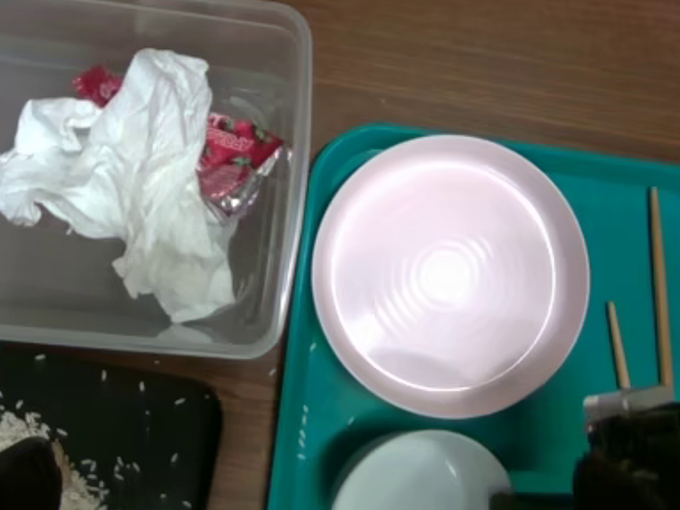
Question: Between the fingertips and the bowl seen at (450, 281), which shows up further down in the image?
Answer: the fingertips

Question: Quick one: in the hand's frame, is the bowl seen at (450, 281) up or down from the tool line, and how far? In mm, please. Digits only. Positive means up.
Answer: -112

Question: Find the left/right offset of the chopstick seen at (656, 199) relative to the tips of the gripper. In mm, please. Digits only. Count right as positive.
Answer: +244

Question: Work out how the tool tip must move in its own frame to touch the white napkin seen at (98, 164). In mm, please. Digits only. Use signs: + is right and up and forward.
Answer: [-133, -25, +268]

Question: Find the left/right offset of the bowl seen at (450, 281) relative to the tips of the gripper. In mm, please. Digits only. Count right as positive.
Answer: +90

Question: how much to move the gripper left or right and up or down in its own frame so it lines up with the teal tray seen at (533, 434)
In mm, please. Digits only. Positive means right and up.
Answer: [+148, -206]

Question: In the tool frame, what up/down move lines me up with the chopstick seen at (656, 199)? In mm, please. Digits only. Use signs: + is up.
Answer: -67

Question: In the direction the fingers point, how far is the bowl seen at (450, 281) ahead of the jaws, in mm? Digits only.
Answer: 281

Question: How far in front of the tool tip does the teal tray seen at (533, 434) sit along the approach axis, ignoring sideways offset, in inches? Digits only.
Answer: 9.3

